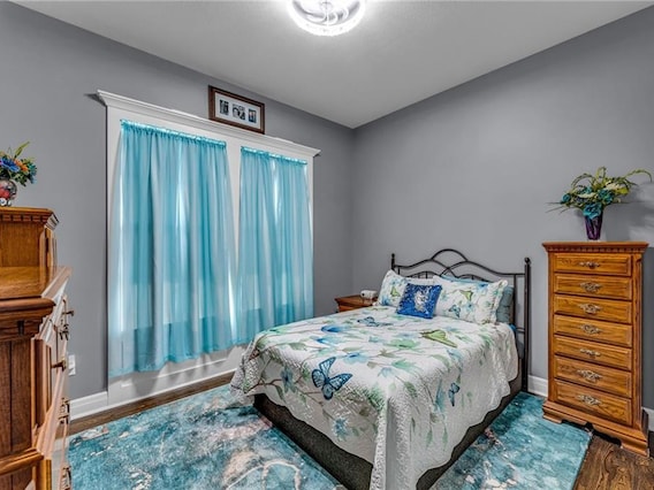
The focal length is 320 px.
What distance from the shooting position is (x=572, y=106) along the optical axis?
250 cm

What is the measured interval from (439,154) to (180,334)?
3.16 meters

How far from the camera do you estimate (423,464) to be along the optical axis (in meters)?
1.50

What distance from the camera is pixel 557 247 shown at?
2.22m

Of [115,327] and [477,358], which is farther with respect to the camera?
[115,327]

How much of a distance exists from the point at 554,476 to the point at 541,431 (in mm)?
458

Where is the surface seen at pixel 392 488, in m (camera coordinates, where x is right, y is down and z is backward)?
(0.29, 1.09, -1.40)

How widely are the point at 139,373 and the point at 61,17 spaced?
9.16 ft

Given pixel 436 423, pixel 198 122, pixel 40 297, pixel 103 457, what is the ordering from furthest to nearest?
1. pixel 198 122
2. pixel 103 457
3. pixel 436 423
4. pixel 40 297

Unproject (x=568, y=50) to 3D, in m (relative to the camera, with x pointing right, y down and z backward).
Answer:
(2.00, -1.62, -2.52)

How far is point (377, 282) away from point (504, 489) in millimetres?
2683

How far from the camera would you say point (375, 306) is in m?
3.28

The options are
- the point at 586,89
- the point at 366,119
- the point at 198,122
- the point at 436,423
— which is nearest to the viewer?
the point at 436,423

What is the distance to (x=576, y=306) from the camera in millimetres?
2137

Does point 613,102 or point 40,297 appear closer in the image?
point 40,297

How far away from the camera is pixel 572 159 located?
8.20 ft

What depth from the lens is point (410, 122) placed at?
3723 mm

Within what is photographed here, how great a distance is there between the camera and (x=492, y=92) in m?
2.98

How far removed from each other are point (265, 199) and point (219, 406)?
6.66 ft

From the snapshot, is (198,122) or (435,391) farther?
(198,122)

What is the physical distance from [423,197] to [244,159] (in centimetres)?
201

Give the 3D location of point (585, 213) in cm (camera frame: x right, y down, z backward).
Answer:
(187, -23, -220)

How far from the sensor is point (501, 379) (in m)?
2.21
